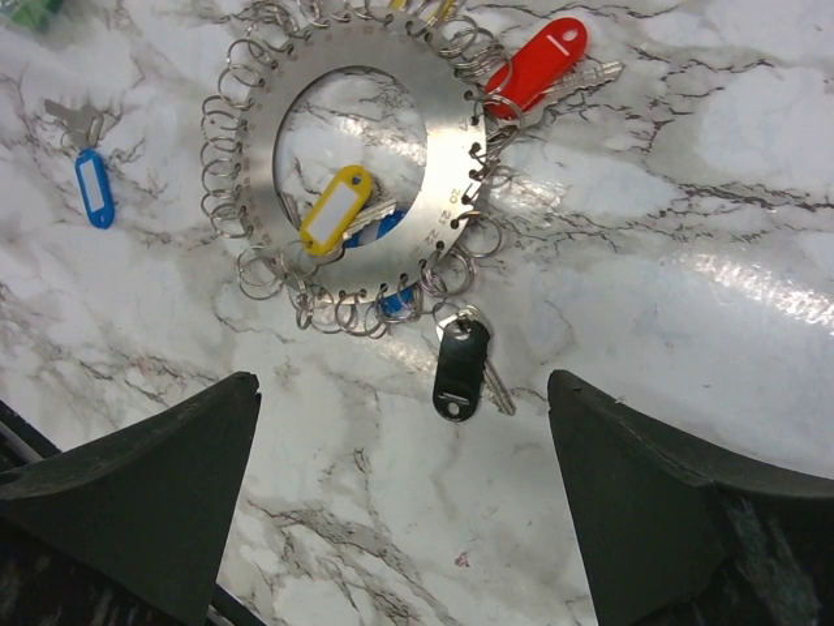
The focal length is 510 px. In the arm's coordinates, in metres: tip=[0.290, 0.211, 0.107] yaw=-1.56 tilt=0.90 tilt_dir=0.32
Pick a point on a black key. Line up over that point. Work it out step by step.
Black key: at (459, 369)
Where the gripper would land: (476, 354)
Error right in the picture ≈ -0.008 m
Error up in the picture ≈ -0.007 m
Picture right, in the arm's axes = (cos(yaw), sin(yaw)) = (cos(-1.56), sin(-1.56)) = (0.011, -1.000)
Picture up, in the arm's axes = (-sin(yaw), cos(yaw)) = (1.000, 0.011)
Move = error right × picture right + error up × picture up = -0.008 × (0.011, -1.000) + (-0.007) × (1.000, 0.011) = (-0.007, 0.008) m
New position = tip + move = (0.290, 0.211) + (-0.007, 0.008) = (0.283, 0.219) m
Distance to move = √((-0.007)² + 0.008²) = 0.011 m
Already lined up (within 0.02 m)? 0.011 < 0.02, so yes
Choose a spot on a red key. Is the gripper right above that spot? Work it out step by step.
Red key: at (534, 67)
Where the gripper would land: (476, 354)
Error right in the picture ≈ 0.028 m
Error up in the picture ≈ 0.121 m
Picture right, in the arm's axes = (cos(yaw), sin(yaw)) = (cos(-1.56), sin(-1.56)) = (0.011, -1.000)
Picture up, in the arm's axes = (-sin(yaw), cos(yaw)) = (1.000, 0.011)
Move = error right × picture right + error up × picture up = 0.028 × (0.011, -1.000) + 0.121 × (1.000, 0.011) = (0.121, -0.027) m
New position = tip + move = (0.290, 0.211) + (0.121, -0.027) = (0.411, 0.184) m
Distance to move = √(0.121² + (-0.027)²) = 0.124 m
Lined up (within 0.02 m)? 0.124 ≥ 0.02, so no
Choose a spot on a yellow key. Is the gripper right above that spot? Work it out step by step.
Yellow key: at (336, 210)
Where the gripper would land: (476, 354)
Error right in the picture ≈ -0.066 m
Error up in the picture ≈ 0.069 m
Picture right, in the arm's axes = (cos(yaw), sin(yaw)) = (cos(-1.56), sin(-1.56)) = (0.011, -1.000)
Picture up, in the arm's axes = (-sin(yaw), cos(yaw)) = (1.000, 0.011)
Move = error right × picture right + error up × picture up = -0.066 × (0.011, -1.000) + 0.069 × (1.000, 0.011) = (0.068, 0.067) m
New position = tip + move = (0.290, 0.211) + (0.068, 0.067) = (0.358, 0.278) m
Distance to move = √(0.068² + 0.067²) = 0.095 m
Lined up (within 0.02 m)? 0.095 ≥ 0.02, so no
